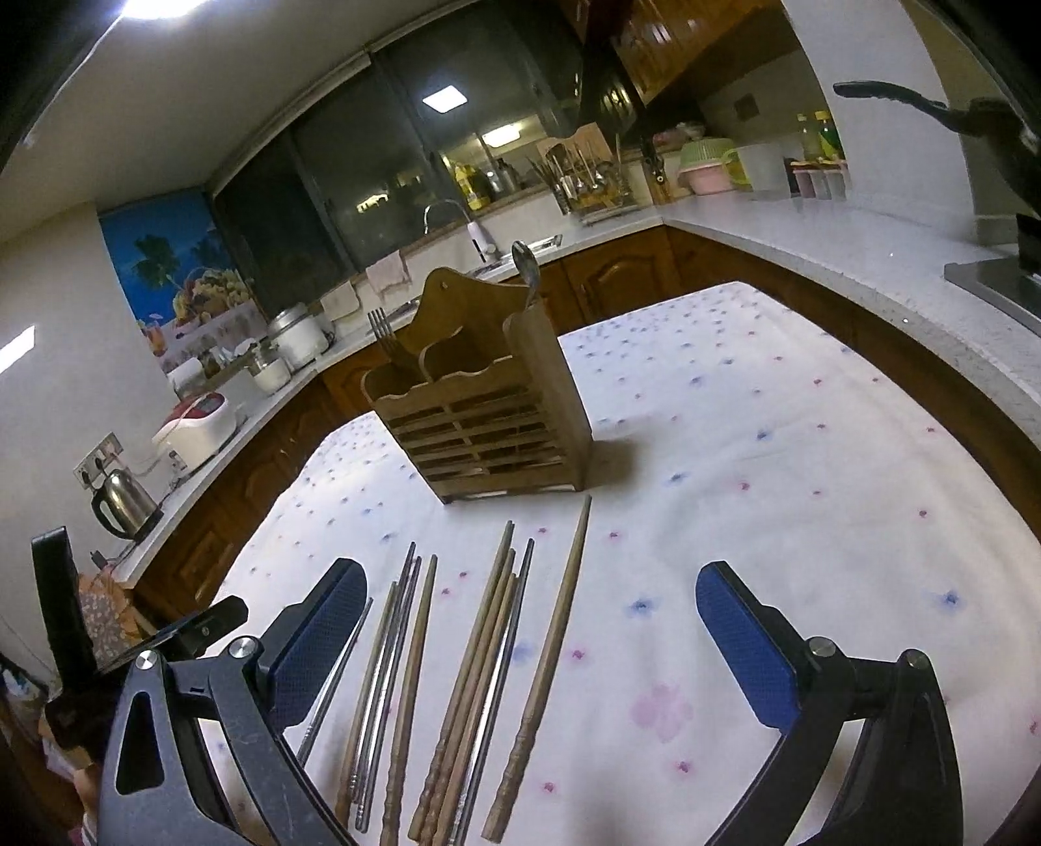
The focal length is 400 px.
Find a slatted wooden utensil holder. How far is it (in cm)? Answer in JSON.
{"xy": [496, 418], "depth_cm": 28.2}
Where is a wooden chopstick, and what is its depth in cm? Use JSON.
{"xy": [547, 668], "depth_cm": 19.1}
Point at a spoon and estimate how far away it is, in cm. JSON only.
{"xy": [526, 259], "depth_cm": 24.8}
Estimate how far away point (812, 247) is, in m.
0.376
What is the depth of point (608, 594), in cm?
21.4
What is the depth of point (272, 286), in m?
1.922
